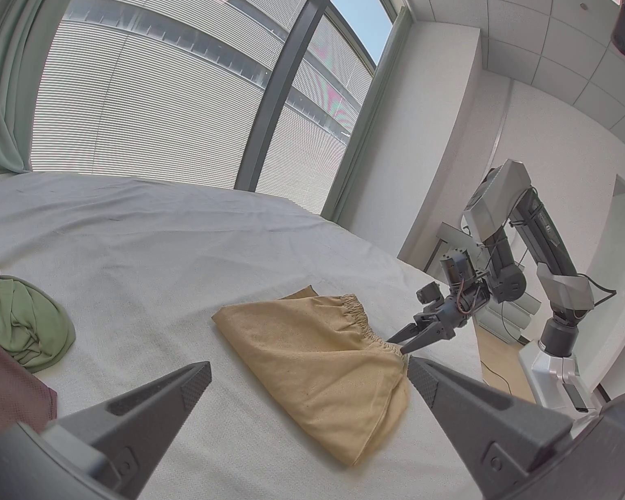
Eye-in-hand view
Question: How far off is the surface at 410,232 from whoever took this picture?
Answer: The z-distance from the camera to the surface at 410,232 is 194.6 centimeters.

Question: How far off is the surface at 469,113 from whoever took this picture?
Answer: The z-distance from the camera to the surface at 469,113 is 183.5 centimeters.

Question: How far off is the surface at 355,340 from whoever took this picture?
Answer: The z-distance from the camera to the surface at 355,340 is 31.3 centimeters.

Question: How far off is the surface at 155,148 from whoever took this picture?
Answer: The z-distance from the camera to the surface at 155,148 is 89.8 centimeters.

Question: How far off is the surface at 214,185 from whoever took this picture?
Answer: The z-distance from the camera to the surface at 214,185 is 131.8 centimeters.

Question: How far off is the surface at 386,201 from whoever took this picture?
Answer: The z-distance from the camera to the surface at 386,201 is 197.9 centimeters.

